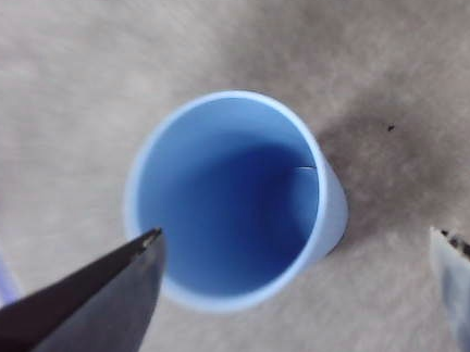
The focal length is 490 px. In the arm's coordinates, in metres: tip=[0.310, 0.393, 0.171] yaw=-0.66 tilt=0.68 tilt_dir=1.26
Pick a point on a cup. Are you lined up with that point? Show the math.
Cup: pixel (232, 175)
Spot straight below the gripper: (374, 261)
Error right in the picture ~ -0.069 m
Error up in the picture ~ 0.043 m
Picture right, in the arm's axes = (cos(yaw), sin(yaw)) = (cos(-0.66), sin(-0.66)) = (0.790, -0.613)
Picture up, in the arm's axes = (-sin(yaw), cos(yaw)) = (0.613, 0.790)
Move = error right * picture right + error up * picture up = -0.069 * (0.790, -0.613) + 0.043 * (0.613, 0.790) = (-0.028, 0.076) m
New position = tip + move = (0.310, 0.393) + (-0.028, 0.076) = (0.282, 0.469) m
Length of the move = sqrt((-0.028)**2 + 0.076**2) = 0.081 m
Lined up (within 0.02 m)? 0.081 >= 0.02, so no
